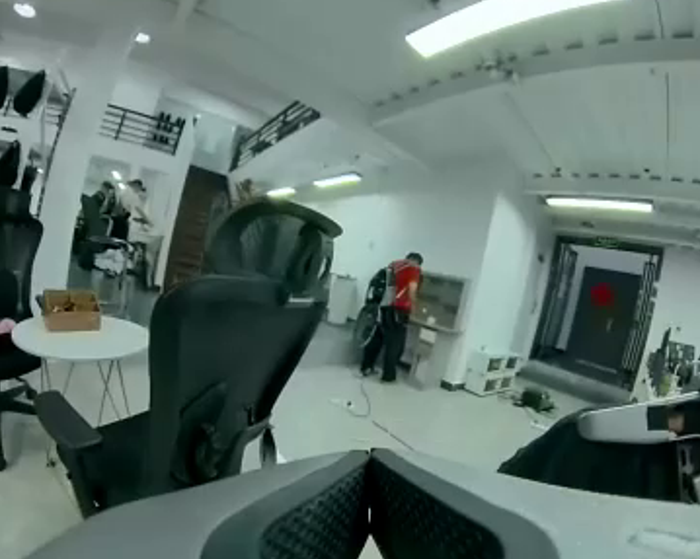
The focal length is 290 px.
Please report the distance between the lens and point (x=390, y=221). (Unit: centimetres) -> around 432 centimeters
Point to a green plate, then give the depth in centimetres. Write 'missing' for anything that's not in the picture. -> missing
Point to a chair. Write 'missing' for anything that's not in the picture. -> (x=203, y=386)
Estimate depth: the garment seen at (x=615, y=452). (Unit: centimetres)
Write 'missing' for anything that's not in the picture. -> around 16 centimeters
